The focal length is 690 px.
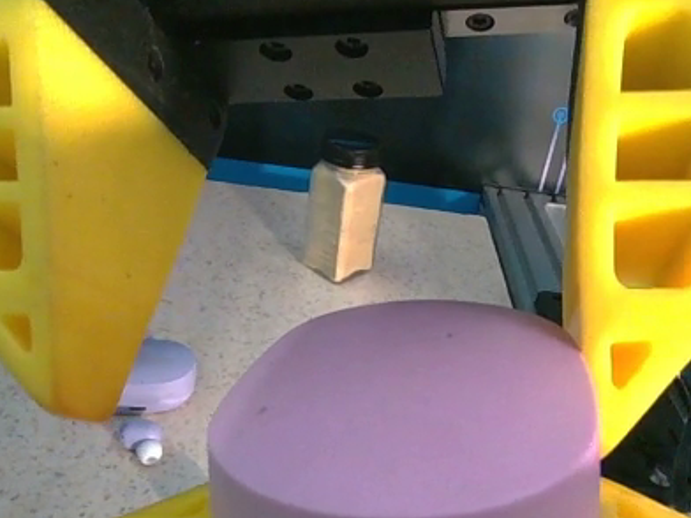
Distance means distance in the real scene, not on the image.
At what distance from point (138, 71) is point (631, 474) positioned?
34.9cm

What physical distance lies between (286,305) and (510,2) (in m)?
0.378

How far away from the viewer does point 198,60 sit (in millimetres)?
147

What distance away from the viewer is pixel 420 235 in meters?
0.607

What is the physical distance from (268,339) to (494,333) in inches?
14.93

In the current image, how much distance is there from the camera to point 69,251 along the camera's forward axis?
106 millimetres

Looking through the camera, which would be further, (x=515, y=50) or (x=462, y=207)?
(x=462, y=207)

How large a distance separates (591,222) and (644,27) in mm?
25

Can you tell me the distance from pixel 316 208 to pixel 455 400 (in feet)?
1.449

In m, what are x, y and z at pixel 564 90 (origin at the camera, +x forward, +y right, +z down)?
(0.666, 0.217, -0.167)

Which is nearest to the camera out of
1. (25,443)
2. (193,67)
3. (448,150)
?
(193,67)

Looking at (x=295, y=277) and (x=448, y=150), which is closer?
(x=295, y=277)

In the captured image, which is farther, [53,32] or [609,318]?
[53,32]

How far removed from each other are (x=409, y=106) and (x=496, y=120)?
0.088m

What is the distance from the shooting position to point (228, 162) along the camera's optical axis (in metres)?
0.714

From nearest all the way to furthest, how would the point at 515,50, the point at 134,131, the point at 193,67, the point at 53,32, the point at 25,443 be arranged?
the point at 53,32
the point at 134,131
the point at 193,67
the point at 25,443
the point at 515,50

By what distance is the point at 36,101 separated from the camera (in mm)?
101

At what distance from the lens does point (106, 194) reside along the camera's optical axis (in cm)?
11.6

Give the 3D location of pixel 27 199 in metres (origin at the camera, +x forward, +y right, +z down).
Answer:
(0.102, -0.045, -0.008)

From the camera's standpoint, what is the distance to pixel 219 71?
150 mm

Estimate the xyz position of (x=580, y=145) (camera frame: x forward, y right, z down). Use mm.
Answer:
(82, 29, -14)

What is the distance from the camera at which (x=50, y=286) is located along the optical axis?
0.336 ft

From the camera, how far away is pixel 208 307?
0.477 metres
